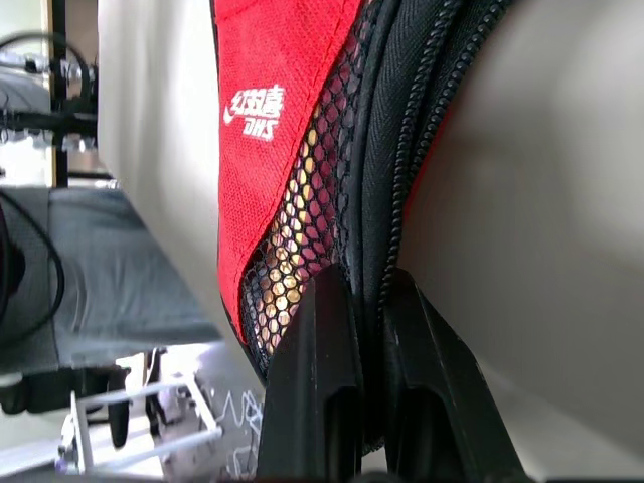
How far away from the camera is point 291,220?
10.1 centimetres

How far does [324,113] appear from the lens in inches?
3.47

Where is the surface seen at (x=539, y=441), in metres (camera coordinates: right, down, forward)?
(0.045, 0.040, 0.078)

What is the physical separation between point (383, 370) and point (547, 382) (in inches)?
1.40

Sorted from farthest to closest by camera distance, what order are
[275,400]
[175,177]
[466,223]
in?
1. [175,177]
2. [466,223]
3. [275,400]

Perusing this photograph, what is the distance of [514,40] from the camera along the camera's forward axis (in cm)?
7.3

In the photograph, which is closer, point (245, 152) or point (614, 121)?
point (614, 121)

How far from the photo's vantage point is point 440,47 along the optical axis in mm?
67

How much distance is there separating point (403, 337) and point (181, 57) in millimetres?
226

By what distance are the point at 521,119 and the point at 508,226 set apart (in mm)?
21

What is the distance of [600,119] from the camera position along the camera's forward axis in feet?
0.217

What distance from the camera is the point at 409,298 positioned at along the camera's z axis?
7.4 centimetres

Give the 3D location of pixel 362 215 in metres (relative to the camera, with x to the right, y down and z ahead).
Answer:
(0.008, -0.005, 0.073)

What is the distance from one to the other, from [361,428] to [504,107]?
6.5 cm

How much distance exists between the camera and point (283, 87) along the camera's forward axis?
108 millimetres

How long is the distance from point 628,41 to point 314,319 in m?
0.068

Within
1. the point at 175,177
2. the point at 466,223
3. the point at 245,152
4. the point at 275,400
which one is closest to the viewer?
the point at 275,400

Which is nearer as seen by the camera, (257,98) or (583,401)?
(583,401)

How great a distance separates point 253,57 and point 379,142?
0.076 meters

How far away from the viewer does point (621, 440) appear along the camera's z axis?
70 millimetres

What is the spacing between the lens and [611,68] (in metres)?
0.065

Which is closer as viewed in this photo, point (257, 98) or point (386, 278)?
point (386, 278)

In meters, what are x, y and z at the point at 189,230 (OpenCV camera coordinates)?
(-0.074, -0.006, 0.233)
